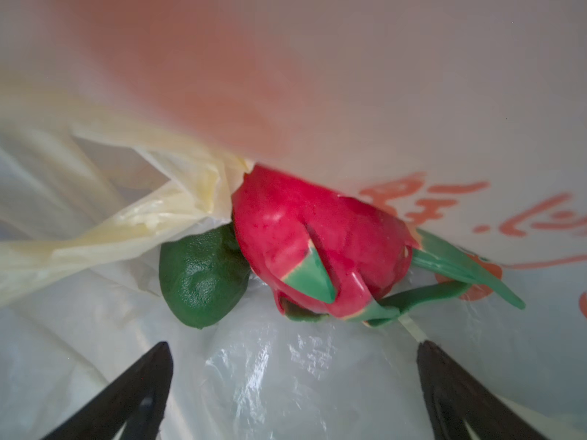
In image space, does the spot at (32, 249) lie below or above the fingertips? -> above
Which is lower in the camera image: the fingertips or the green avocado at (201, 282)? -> the fingertips
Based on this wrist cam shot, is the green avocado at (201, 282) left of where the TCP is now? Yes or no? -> yes
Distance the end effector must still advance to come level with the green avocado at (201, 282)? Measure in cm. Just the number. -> 6
